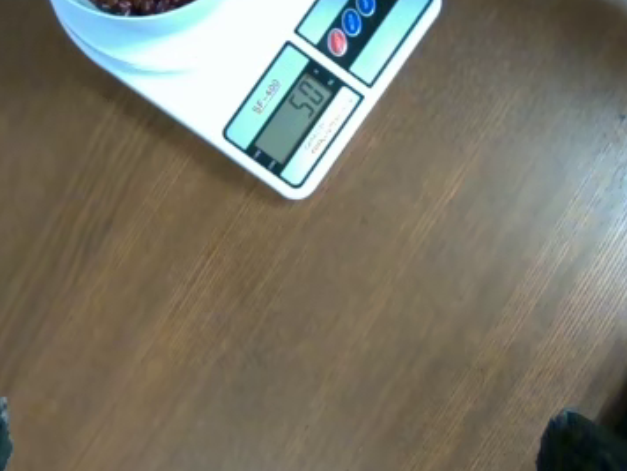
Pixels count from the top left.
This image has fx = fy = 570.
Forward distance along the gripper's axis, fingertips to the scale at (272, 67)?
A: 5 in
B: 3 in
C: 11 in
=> C
